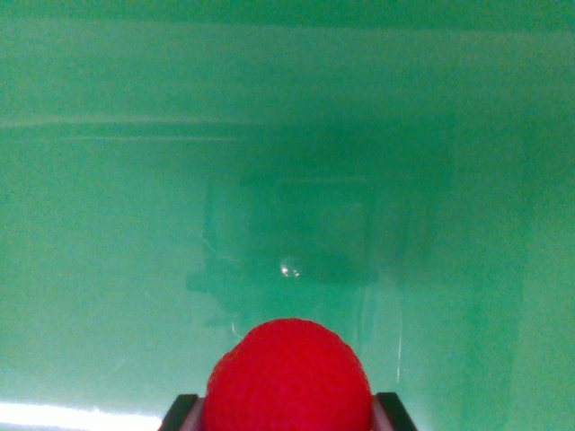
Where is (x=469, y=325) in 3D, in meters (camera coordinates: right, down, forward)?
(0.063, 0.037, 0.195)

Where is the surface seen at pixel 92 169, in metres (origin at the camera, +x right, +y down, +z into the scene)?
(-0.067, -0.017, 0.187)

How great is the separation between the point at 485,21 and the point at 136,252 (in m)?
0.140

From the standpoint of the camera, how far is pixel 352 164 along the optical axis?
0.187 m

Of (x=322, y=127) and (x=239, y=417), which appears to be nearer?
(x=239, y=417)

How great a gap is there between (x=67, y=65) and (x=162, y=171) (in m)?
0.045

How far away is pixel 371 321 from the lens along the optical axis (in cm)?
19.5

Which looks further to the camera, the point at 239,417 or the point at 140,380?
the point at 140,380

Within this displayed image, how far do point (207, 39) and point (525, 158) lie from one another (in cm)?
11.4

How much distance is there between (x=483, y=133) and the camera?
0.186 meters

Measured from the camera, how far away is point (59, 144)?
186 mm

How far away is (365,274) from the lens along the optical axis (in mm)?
192

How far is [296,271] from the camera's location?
19.2 centimetres

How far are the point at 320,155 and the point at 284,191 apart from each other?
0.017m

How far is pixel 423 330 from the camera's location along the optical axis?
19.5cm

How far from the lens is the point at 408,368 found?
19.7cm

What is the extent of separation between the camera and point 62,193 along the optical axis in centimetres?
18.8

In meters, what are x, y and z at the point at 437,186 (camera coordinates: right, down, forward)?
(0.050, -0.012, 0.188)

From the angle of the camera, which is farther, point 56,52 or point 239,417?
point 56,52

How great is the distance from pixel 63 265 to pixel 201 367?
0.197 ft

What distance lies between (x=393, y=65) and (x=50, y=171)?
12.0cm
